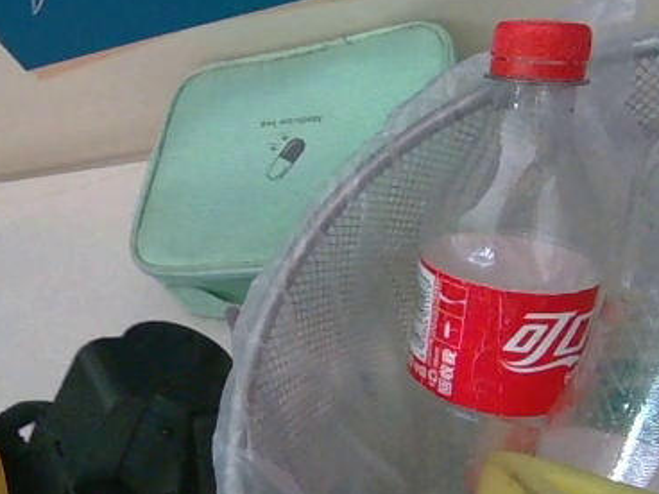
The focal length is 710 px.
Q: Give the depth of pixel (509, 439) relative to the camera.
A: 25 centimetres
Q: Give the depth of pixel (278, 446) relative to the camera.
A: 24 centimetres
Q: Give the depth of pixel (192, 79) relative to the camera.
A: 63 centimetres
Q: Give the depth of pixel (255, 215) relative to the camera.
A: 53 centimetres
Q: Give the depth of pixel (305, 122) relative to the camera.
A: 56 centimetres
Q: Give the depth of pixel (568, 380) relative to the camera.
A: 25 centimetres
